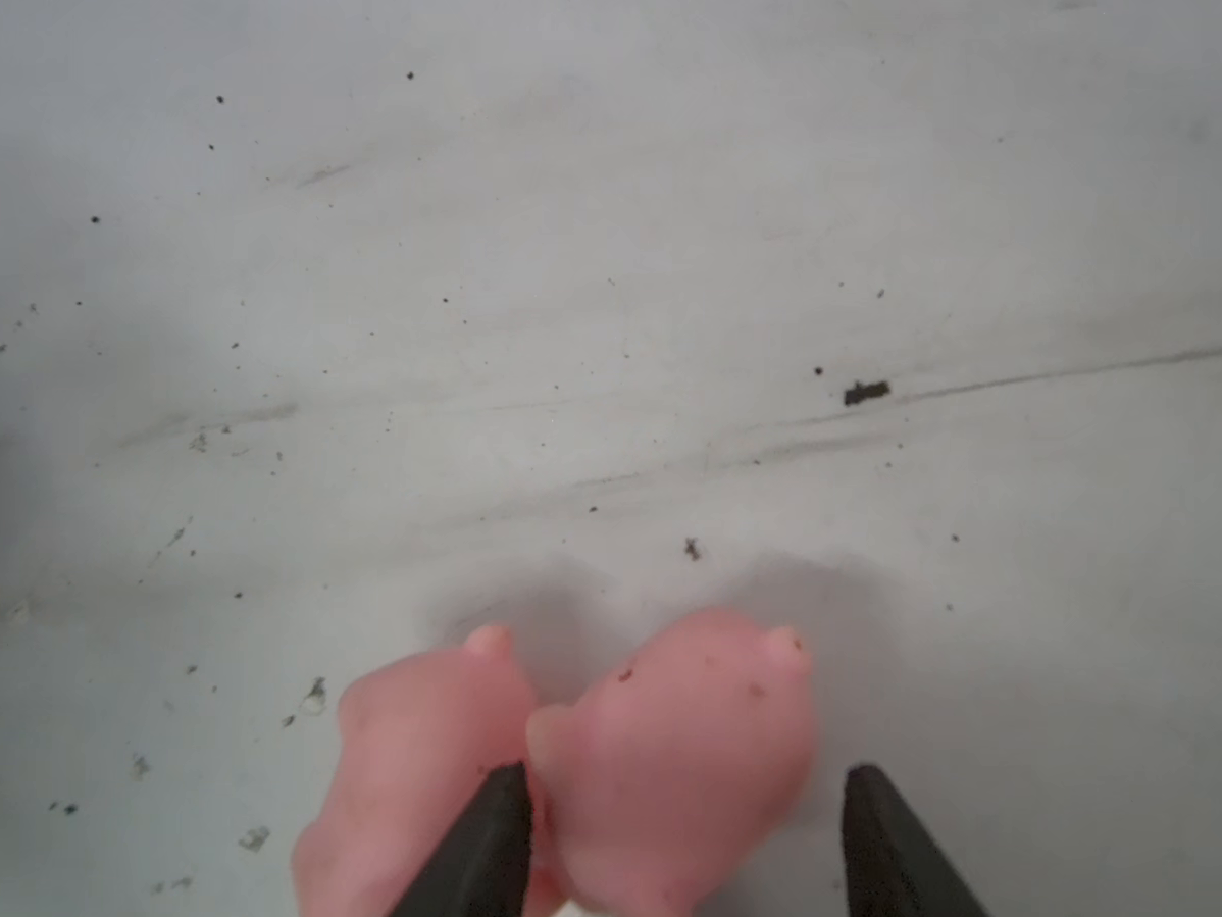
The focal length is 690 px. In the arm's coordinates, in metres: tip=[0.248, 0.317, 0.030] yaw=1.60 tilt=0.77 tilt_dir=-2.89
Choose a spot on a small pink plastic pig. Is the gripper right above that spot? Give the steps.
Small pink plastic pig: at (674, 763)
Spot straight below the gripper: (672, 803)
Gap right in the picture ≈ 0.001 m
Gap up in the picture ≈ 0.005 m
Picture right, in the arm's axes = (cos(yaw), sin(yaw)) = (cos(1.60), sin(1.60)) = (-0.029, 1.000)
Picture up, in the arm's axes = (-sin(yaw), cos(yaw)) = (-1.000, -0.029)
Move = gap right · picture right + gap up · picture up = 0.001 · (-0.029, 1.000) + 0.005 · (-1.000, -0.029) = (-0.005, 0.001) m
New position = tip + move = (0.248, 0.317) + (-0.005, 0.001) = (0.243, 0.318) m
Length of the move = √((-0.005)² + 0.001²) = 0.005 m
Lined up (within 0.02 m)? 0.005 < 0.02, so yes
